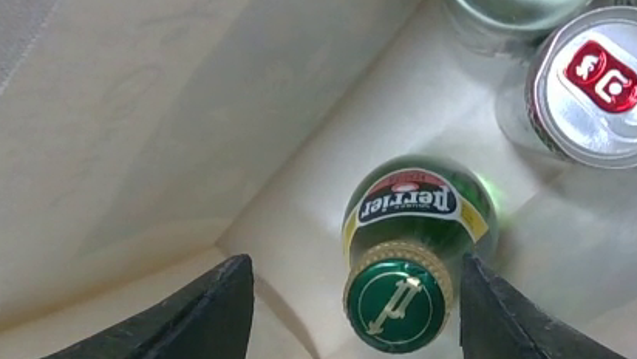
Sliding the camera sideways to get the green Perrier bottle at (419, 212) out of the shot quickest, which way should it move, right or left?
=> left
Of right or left, which half of the picture lacks the green Perrier bottle at (419, 212)?
=> left
